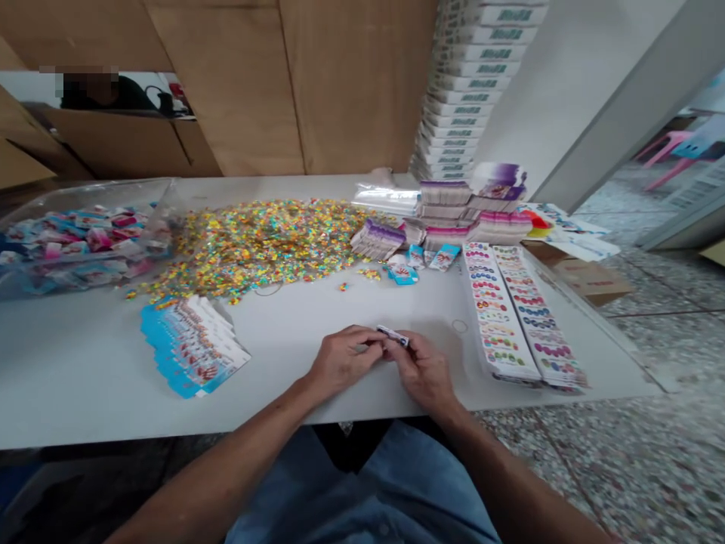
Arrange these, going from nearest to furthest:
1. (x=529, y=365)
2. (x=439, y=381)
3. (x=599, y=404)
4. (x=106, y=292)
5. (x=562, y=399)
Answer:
(x=439, y=381), (x=529, y=365), (x=562, y=399), (x=106, y=292), (x=599, y=404)

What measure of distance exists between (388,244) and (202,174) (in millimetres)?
1032

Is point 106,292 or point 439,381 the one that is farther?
point 106,292

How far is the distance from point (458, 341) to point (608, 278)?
1313 mm

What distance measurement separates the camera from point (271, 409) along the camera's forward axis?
0.285 meters

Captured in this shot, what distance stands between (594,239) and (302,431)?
1285 millimetres

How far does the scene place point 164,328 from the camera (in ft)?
1.359

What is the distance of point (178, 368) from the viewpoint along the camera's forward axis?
14.46 inches

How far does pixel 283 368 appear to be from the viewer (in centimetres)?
39.0

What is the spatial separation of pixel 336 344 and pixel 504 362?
0.253 metres

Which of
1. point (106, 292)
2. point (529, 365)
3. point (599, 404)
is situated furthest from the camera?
point (599, 404)

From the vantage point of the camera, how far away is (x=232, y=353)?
39.6cm

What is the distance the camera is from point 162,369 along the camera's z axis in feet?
1.194

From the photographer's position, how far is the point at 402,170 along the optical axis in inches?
44.20

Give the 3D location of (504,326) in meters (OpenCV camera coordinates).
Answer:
(0.236, 0.120, 0.414)

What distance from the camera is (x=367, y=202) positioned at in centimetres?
82.8

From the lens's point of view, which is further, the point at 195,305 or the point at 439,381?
the point at 195,305

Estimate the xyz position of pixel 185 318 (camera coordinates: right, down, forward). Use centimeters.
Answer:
(-33.4, 11.4, 43.2)

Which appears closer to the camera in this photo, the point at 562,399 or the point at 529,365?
the point at 529,365

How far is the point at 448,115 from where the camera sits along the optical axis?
67.4 centimetres

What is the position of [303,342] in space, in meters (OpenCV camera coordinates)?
(-0.108, 0.168, 0.428)

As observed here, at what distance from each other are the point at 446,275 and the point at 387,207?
40.3cm

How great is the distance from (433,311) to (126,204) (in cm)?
92.9
